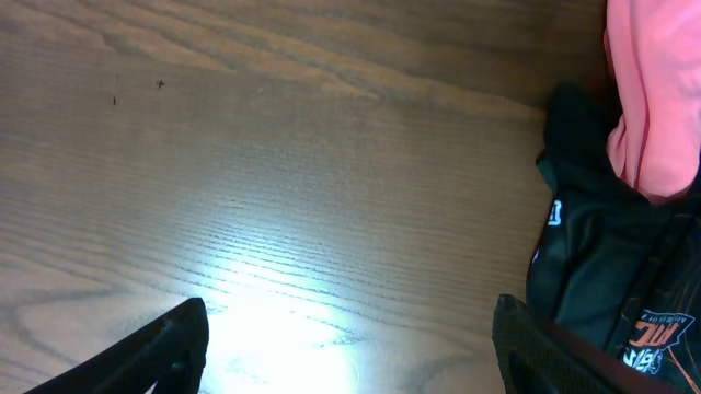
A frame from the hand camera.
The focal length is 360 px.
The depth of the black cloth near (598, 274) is 8.9 in.
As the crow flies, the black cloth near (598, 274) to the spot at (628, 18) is 6.7 in.
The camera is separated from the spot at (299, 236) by 10.6 in.
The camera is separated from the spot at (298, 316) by 10.8 in.
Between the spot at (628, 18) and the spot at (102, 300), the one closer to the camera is the spot at (628, 18).
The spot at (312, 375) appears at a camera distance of 10.9 in.
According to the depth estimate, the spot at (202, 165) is 10.5 in from the camera.
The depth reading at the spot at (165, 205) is 10.6 in.
